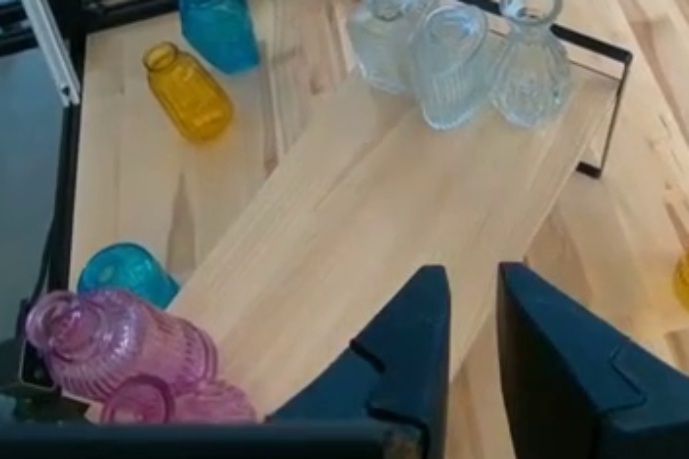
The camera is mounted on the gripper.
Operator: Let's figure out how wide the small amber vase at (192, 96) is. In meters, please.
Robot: 0.057
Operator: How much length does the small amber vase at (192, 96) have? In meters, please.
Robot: 0.113
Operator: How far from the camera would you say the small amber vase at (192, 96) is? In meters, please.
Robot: 0.646
